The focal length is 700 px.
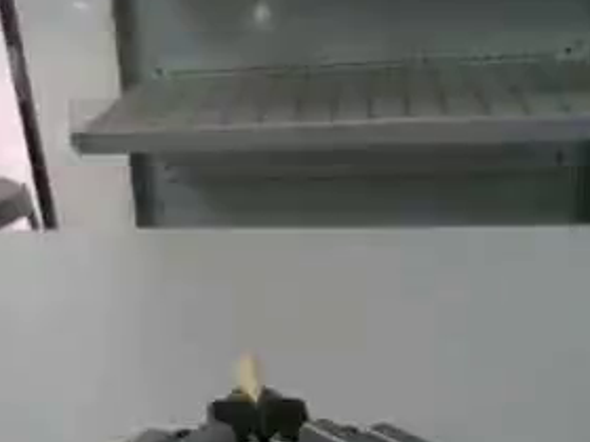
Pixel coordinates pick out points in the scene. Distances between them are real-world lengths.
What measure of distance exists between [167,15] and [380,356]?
1.16 metres

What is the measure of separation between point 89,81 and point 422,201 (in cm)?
85.4

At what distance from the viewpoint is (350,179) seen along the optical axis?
4.788 feet

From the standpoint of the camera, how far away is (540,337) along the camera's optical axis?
0.40 m

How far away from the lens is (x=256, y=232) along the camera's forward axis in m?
0.56

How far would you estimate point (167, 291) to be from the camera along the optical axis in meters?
0.47

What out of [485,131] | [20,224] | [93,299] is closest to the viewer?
[93,299]

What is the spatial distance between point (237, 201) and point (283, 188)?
0.11 metres

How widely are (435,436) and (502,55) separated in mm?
1169

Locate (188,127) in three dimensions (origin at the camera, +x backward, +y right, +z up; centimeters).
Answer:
(-110.1, -16.9, 14.6)

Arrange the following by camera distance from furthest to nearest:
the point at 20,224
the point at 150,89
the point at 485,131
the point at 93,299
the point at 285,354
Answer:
the point at 20,224 > the point at 150,89 > the point at 485,131 > the point at 93,299 > the point at 285,354

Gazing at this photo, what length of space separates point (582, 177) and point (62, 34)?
1201 mm

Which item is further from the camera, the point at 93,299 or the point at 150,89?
the point at 150,89

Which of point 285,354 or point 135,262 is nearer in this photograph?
point 285,354

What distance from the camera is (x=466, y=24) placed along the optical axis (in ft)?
4.45

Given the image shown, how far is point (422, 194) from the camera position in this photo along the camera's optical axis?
57.22 inches

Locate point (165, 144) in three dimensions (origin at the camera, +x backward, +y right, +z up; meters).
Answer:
(-1.101, -0.207, 0.121)

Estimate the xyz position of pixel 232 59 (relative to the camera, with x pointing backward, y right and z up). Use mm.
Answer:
(-1423, -128, 323)

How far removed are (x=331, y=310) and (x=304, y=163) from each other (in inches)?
40.82

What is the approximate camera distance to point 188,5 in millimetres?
1392

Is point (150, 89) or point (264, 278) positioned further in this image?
point (150, 89)

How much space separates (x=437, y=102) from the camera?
1135mm

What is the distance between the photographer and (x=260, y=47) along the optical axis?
1408mm
